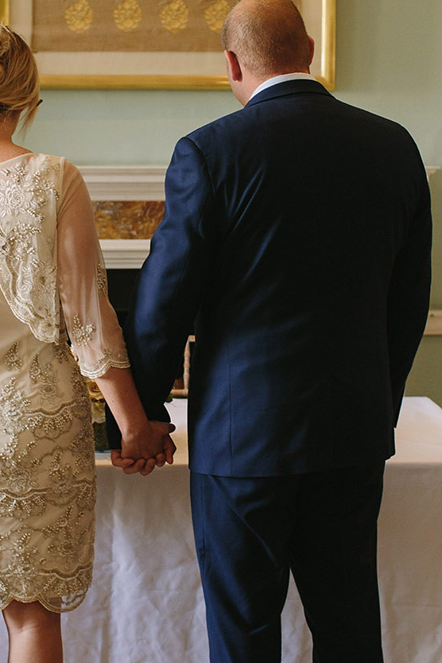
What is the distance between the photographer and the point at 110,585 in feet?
7.66

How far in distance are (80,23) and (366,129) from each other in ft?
7.21

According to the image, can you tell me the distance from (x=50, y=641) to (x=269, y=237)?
0.96 meters

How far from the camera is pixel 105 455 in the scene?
238 centimetres

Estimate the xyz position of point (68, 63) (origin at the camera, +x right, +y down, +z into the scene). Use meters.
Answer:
(-0.60, -1.06, 3.73)

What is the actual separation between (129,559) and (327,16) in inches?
93.1

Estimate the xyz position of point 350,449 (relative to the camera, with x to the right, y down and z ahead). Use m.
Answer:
(0.24, 0.22, 1.88)

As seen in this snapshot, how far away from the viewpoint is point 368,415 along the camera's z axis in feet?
6.21

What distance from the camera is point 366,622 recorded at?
6.68ft

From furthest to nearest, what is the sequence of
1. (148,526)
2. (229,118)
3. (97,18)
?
(97,18) > (148,526) > (229,118)

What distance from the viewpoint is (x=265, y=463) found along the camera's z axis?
1833mm

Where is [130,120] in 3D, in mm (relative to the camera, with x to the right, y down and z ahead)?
(-359, -844, 3820)

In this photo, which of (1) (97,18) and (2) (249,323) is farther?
(1) (97,18)

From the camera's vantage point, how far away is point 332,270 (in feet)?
5.93

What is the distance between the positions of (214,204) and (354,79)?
2333 mm

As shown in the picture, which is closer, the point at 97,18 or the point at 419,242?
the point at 419,242

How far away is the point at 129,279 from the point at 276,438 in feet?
6.95

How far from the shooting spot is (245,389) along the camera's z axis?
72.2 inches

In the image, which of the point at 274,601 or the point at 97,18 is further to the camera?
the point at 97,18

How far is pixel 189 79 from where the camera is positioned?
12.4 ft

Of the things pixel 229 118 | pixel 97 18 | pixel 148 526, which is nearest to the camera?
pixel 229 118

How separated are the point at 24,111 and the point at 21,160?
0.16 m

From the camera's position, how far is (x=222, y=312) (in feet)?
6.05
